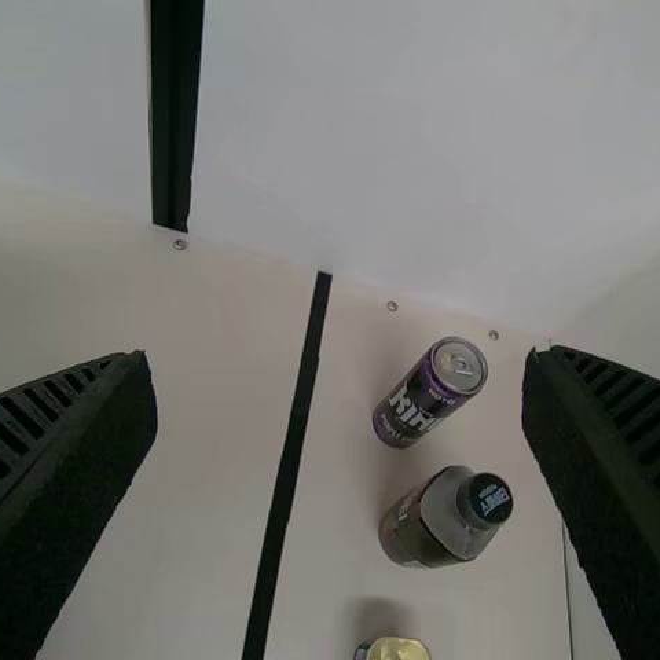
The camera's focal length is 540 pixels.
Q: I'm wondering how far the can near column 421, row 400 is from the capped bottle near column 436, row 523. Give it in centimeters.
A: 10.8 centimeters.
